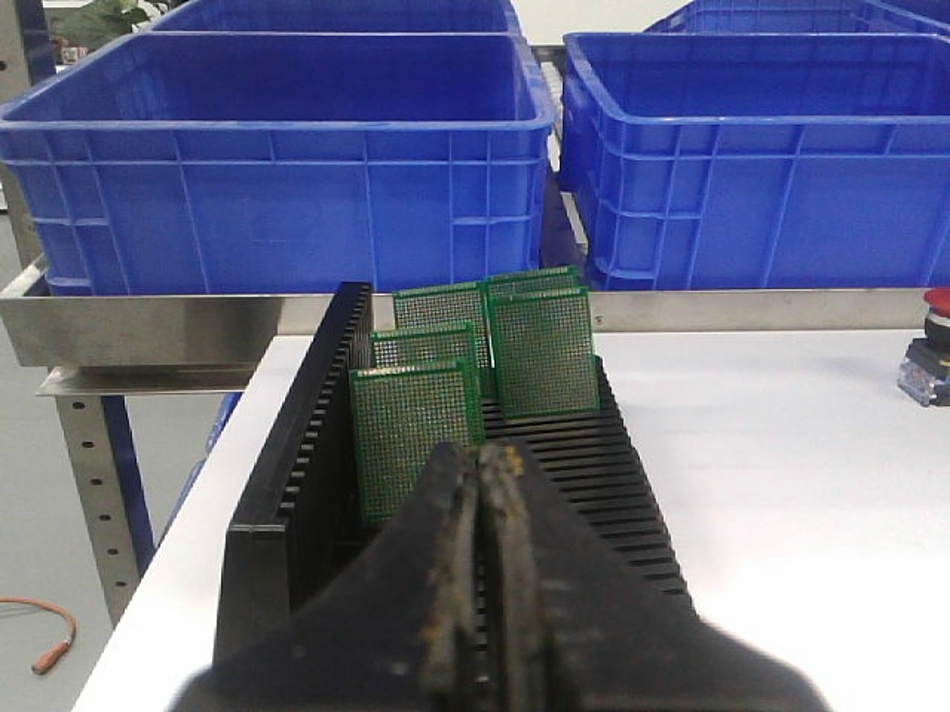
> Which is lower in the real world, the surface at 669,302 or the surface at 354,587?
the surface at 669,302
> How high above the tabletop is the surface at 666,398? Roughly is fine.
0.00 meters
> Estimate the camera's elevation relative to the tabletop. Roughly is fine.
0.26 meters
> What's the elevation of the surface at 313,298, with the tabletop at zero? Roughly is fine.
0.03 meters
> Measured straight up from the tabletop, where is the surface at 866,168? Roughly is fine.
0.14 meters
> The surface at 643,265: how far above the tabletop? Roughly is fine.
0.06 meters
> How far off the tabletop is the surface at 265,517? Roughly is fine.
0.10 meters
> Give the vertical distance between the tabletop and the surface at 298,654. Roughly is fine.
0.21 meters
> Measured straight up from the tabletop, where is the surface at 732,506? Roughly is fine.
0.00 meters
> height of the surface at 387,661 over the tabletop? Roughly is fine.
0.21 meters
